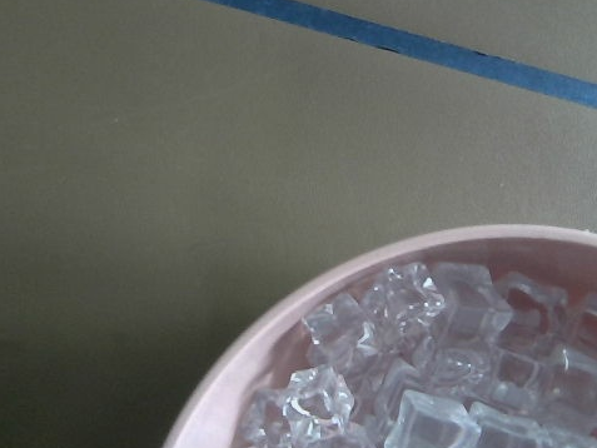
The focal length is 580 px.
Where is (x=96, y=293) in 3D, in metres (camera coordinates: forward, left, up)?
(0.256, 0.086, -0.030)

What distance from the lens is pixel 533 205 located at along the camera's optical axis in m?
0.242

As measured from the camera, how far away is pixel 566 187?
0.241 metres

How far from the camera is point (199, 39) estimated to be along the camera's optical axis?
0.825 feet

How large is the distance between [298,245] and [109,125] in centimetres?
9.7

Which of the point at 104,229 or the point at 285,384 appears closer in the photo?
the point at 285,384

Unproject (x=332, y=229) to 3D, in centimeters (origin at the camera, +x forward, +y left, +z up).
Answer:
(24.9, -1.5, -0.2)

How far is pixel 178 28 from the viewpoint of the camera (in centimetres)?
25.2

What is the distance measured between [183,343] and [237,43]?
0.431ft

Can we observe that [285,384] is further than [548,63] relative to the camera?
No

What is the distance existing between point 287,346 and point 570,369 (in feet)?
0.317

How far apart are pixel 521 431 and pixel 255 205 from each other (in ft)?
0.443

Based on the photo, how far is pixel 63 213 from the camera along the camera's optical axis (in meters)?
0.257

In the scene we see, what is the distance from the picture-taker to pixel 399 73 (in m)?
0.245

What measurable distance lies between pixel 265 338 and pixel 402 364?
0.057 meters

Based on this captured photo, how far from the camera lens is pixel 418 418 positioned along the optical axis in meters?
0.192

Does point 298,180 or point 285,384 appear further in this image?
point 298,180

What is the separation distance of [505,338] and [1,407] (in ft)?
0.695

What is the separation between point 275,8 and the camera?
24.9 centimetres

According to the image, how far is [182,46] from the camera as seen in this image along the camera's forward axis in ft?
0.827

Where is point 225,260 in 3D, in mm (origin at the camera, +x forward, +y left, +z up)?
(252, 31, -16)
